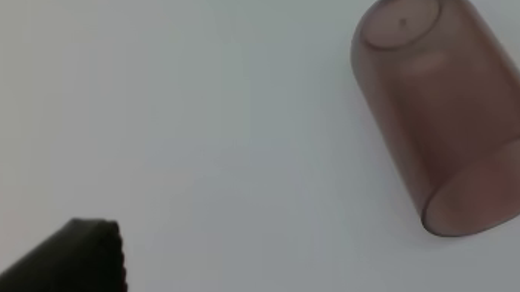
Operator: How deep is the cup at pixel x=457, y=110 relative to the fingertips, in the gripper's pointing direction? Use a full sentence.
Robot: The axial distance from the jaws to the cup at pixel x=457, y=110 is 19.1 cm.
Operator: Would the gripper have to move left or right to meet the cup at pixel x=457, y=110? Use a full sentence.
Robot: Measured against the claw, the cup at pixel x=457, y=110 lies right.
